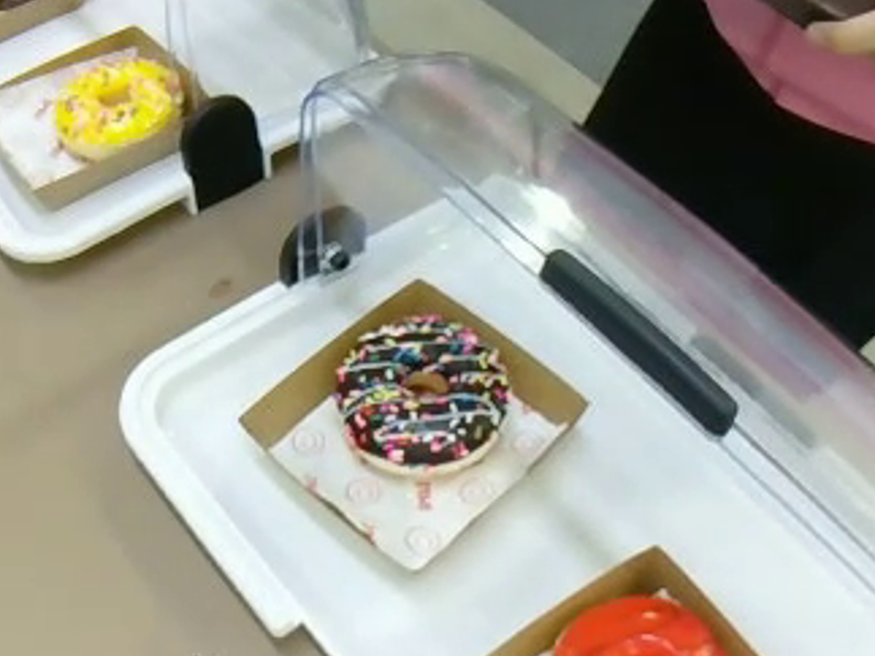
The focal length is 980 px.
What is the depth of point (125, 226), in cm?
58.8
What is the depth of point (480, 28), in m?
2.102
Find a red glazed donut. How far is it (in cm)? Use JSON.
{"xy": [646, 643], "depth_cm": 44.9}
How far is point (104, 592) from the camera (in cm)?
48.2
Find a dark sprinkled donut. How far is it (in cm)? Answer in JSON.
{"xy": [423, 388], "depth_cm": 52.1}
